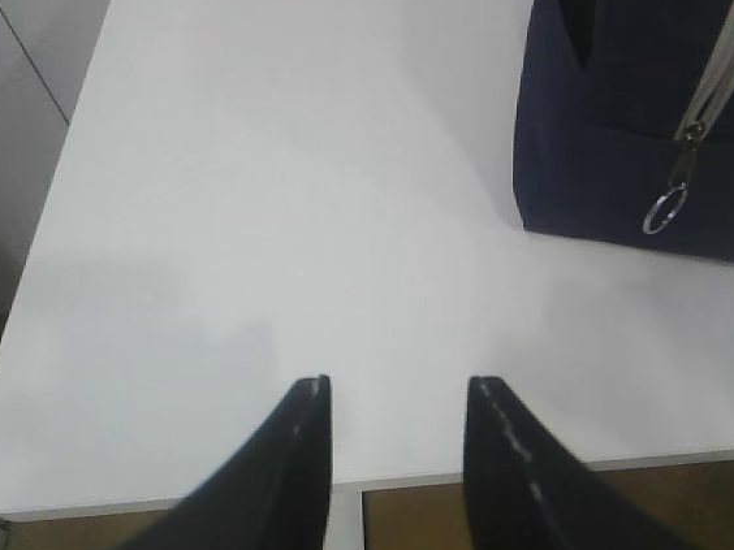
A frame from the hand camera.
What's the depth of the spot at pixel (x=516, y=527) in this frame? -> I'd estimate 83 mm.
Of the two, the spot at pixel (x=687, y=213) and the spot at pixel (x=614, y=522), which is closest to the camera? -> Closer: the spot at pixel (x=614, y=522)
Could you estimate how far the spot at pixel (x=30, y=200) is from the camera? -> I'd say 1075 mm.
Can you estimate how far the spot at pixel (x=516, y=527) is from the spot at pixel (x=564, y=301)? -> approx 314 mm
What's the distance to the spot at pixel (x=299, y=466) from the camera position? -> Roughly 88 mm.
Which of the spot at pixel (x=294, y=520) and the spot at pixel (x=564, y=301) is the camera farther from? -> The spot at pixel (x=564, y=301), it's more distant.
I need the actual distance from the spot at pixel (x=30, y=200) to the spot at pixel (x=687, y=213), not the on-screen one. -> I get 1027 mm.
